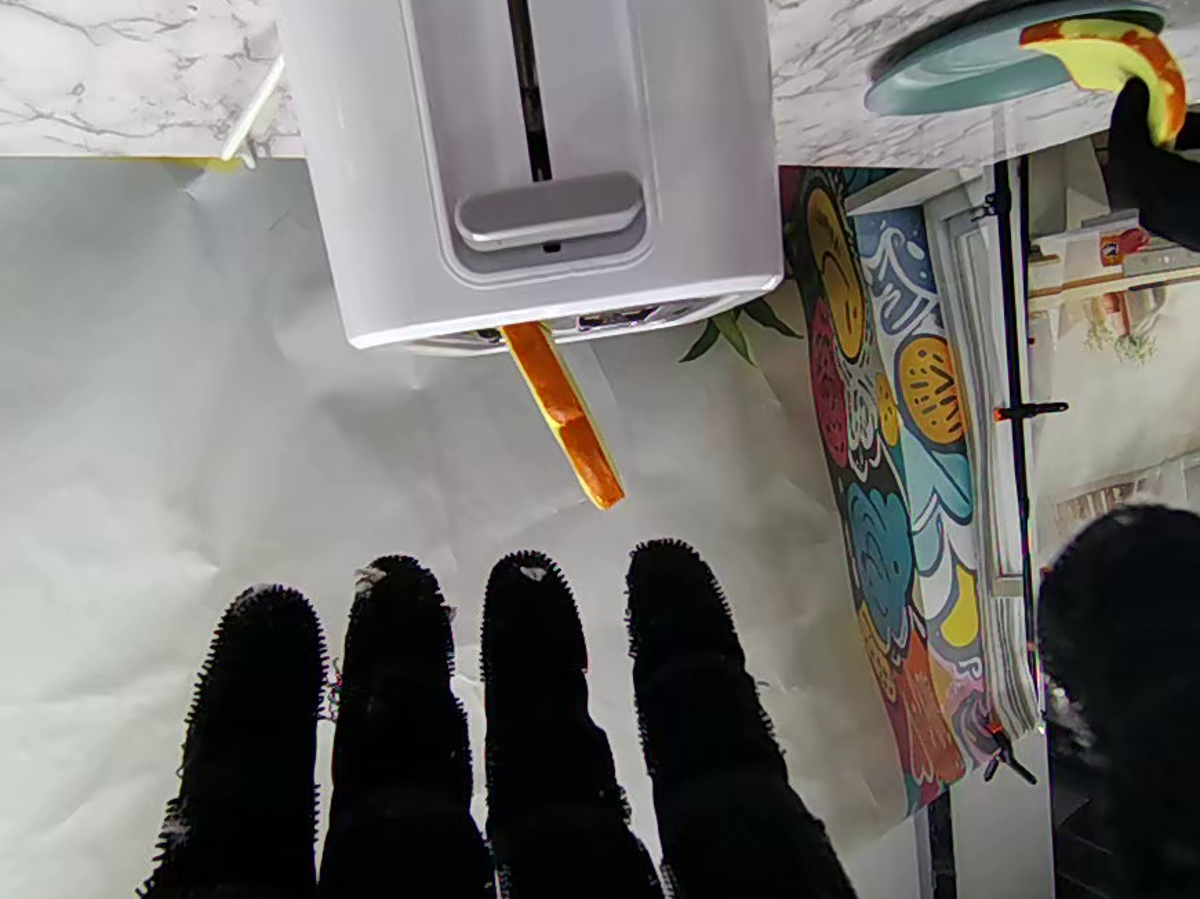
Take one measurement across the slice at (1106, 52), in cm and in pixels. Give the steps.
Actual size ≈ 9.1 cm
Endpoints: (1061, 20), (1186, 109)
Size in the image = √((1186 - 1061)² + (109 - 20)²) = 153 px
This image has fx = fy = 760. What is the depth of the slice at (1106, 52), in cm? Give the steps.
Distance = focal length × actual size / size in the image = 760 × 9.1 / 153 = 45.2 cm
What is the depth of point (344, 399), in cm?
90.2
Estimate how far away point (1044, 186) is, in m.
2.118
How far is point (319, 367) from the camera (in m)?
0.893
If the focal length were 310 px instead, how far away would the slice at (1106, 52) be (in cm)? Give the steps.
Distance = focal length × actual size / size in the image = 310 × 9.1 / 153 = 18.4 cm
